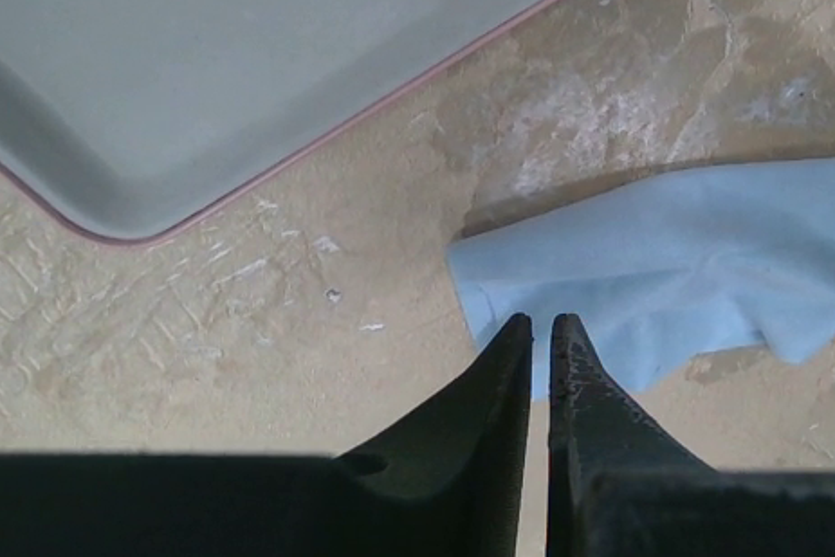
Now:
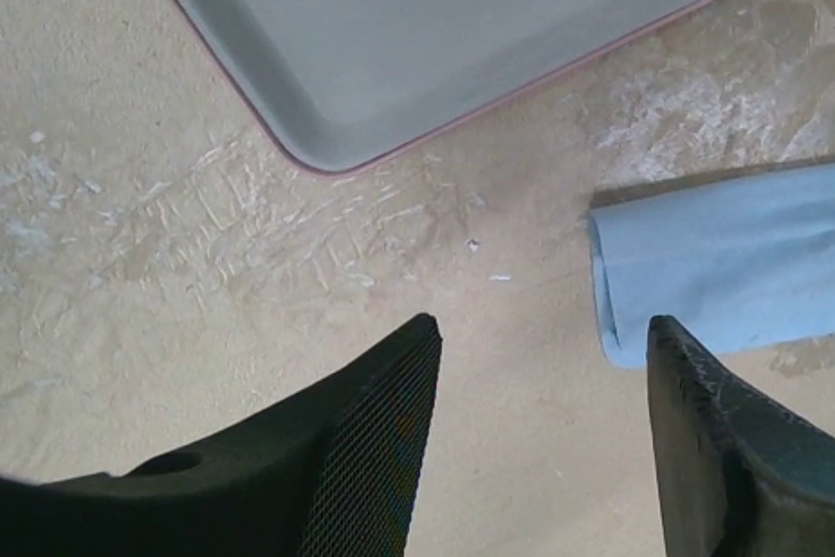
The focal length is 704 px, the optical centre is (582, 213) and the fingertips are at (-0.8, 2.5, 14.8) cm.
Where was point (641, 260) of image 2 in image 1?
[526, 288]
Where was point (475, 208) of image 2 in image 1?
[328, 254]
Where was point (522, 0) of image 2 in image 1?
[344, 12]
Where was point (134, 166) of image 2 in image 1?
out of view
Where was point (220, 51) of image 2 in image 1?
out of view
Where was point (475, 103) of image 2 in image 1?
[307, 137]
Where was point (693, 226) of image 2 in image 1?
[580, 244]
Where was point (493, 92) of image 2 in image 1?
[322, 124]
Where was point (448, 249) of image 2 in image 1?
[304, 304]
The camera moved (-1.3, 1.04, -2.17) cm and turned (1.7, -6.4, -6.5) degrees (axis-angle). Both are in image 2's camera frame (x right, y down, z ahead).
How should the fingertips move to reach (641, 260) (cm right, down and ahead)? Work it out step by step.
Same point in image 1: (526, 288)
Lens distortion: small
Without the rotation = (526, 288) rotated by (-1.7, 6.4, 6.5) degrees = (595, 307)
Shift in y = 307 - 260 = 47 px
Pixels from centre = 307 - 213 = 94 px
Depth = (focal length * move down - pixels from centre * move ahead) / shift = (704 * 1.04 - 94 * (-2.17)) / 47 = (732.16 - (-203.98)) / 47 = 936.14 / 47 = 19.9 cm
Right of the camera = (x - centre x) * depth / focal length = (641 - 582) * 19.9 / 704 = 1.7 cm
Down from the camera = (y - centre y) * depth / focal length = (260 - 213) * 19.9 / 704 = 1.3 cm
From the fingertips = (right, down, depth) - fingertips = (1.7, 1.3, 19.9) - (-0.8, 2.5, 14.8) = (2.5, -1.2, 5.1) cm
Between the fingers? no
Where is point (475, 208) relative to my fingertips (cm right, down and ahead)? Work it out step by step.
Same point in image 1: (328, 254)
Lens distortion: small
Without the rotation = (328, 254) rotated by (-1.7, 6.4, 6.5) degrees = (409, 250)
Shift in x = 409 - 475 = -66 px
Pixels from centre = 409 - 582 = -173 px
Depth = (focal length * move right - pixels from centre * move ahead) / shift = (704 * (-1.3) - (-173) * (-2.17)) / (-66) = (-915.2 - 375.41) / (-66) = -1290.61 / (-66) = 19.6 cm
Right of the camera = (x - centre x) * depth / focal length = (475 - 582) * 19.6 / 704 = -3.0 cm
Down from the camera = (y - centre y) * depth / focal length = (208 - 213) * 19.6 / 704 = -0.1 cm
From the fingertips = (right, down, depth) - fingertips = (-3.0, -0.1, 19.6) - (-0.8, 2.5, 14.8) = (-2.2, -2.6, 4.8) cm
Between the fingers? no
